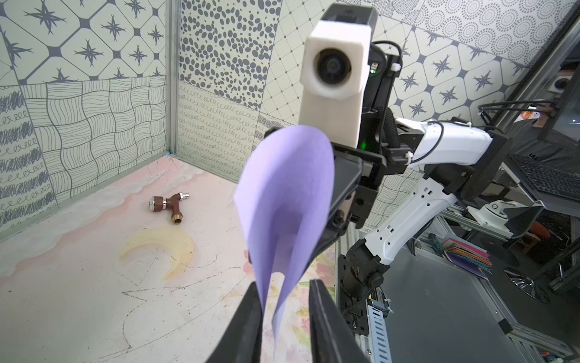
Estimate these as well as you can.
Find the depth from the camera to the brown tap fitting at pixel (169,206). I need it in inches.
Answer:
About 22.9 in
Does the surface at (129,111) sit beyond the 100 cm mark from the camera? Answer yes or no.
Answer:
No
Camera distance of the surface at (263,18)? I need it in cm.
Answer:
About 60.6 cm
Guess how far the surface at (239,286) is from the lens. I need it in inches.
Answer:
About 18.7 in
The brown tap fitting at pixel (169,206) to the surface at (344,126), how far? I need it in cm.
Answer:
About 58.4 cm
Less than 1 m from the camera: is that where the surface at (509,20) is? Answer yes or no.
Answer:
Yes
